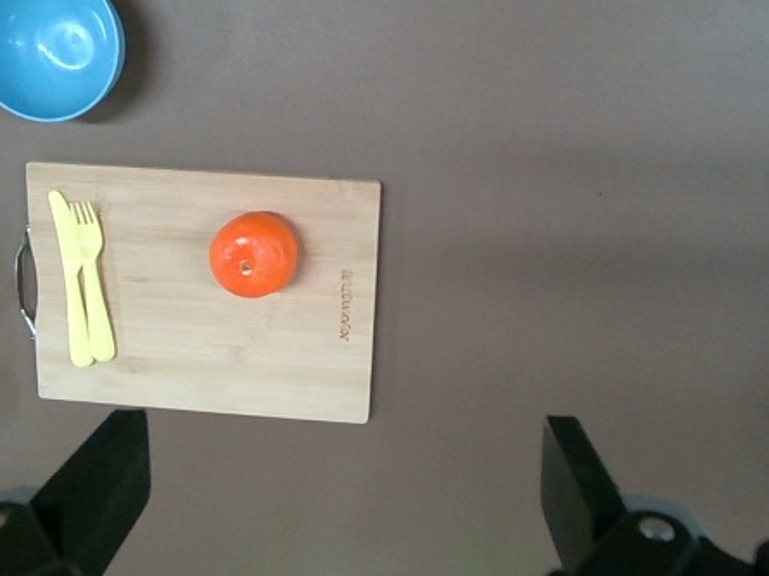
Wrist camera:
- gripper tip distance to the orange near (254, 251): 0.42 meters
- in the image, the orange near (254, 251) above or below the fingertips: above
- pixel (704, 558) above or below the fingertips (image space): below
